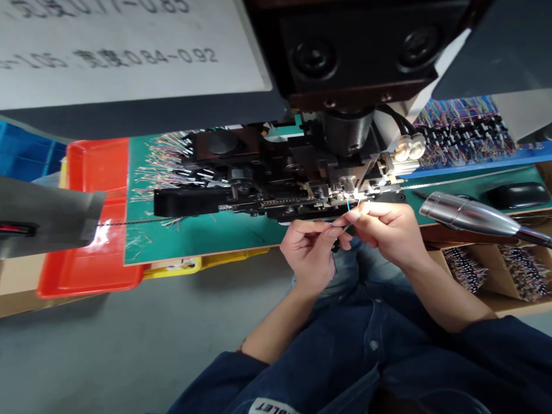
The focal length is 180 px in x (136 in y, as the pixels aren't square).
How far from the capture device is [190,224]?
0.408 m

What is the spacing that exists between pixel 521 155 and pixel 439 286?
37.2 cm

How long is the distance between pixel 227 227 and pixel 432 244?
84.7 centimetres

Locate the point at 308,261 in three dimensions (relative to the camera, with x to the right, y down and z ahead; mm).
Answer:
(41, 93, 231)

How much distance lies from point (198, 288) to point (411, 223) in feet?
4.478

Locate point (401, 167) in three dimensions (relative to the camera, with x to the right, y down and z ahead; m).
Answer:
(0.138, -0.060, 0.175)

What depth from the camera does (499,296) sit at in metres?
0.592

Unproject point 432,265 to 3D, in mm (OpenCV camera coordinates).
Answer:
(194, 101, 183)

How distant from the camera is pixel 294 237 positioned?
0.235 metres

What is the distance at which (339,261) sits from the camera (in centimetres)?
37.9

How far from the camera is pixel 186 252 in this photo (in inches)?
15.58

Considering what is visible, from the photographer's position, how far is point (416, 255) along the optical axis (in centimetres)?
17.1

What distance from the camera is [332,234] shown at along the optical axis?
0.688ft

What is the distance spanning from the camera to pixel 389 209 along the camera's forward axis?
0.187m

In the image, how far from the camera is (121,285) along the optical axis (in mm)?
614

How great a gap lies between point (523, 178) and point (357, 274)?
0.440 metres
